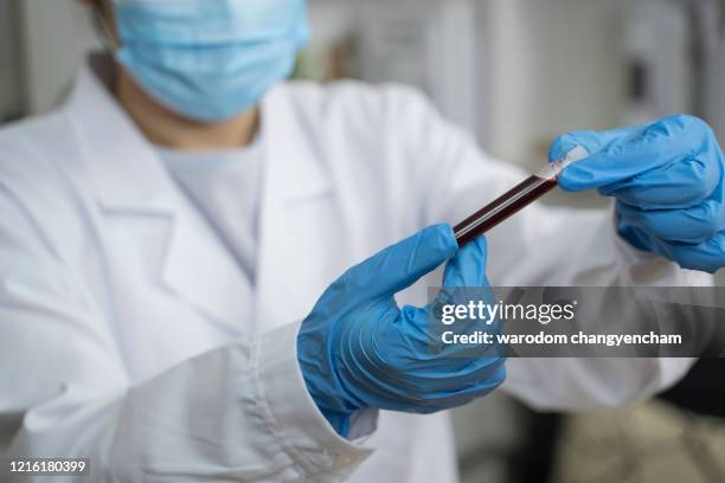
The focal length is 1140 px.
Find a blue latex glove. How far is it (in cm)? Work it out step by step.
Pixel: (395, 336)
Opposite edges: (319, 405), (485, 249)
Span in the image = √((485 − 319)² + (405 − 249)²) = 228 px
True span ≈ 13.9 cm
Depth = focal length × true span / span in the image = 1140 × 13.9 / 228 = 69.5 cm
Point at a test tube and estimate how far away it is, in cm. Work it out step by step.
Pixel: (515, 199)
Opposite edges: (456, 239), (585, 149)
Span in the image = √((585 − 456)² + (239 − 149)²) = 157 px
True span ≈ 9.4 cm
Depth = focal length × true span / span in the image = 1140 × 9.4 / 157 = 68.3 cm
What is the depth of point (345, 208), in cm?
99.3
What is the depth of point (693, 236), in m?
0.716
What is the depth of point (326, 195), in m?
1.011
